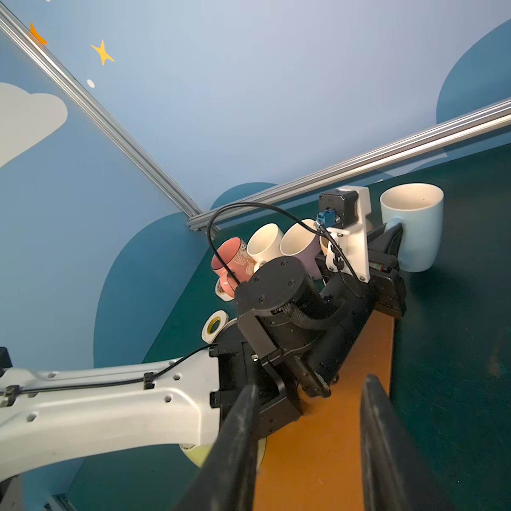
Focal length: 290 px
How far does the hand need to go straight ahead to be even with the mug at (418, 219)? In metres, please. 0.285m
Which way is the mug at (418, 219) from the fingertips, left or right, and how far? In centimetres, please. right by 16.1cm
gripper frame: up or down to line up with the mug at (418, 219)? down
